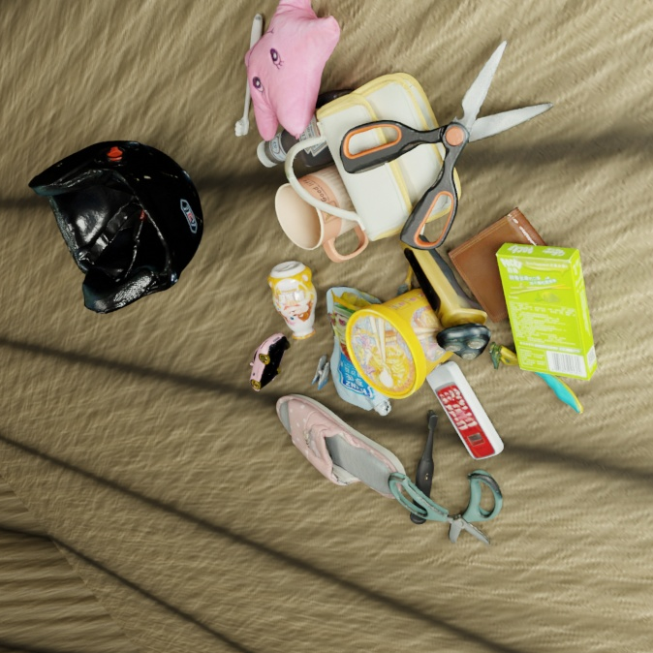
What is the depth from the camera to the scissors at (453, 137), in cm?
91.7
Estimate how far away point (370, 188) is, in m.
0.956
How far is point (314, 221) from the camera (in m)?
1.050
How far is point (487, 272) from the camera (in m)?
0.968
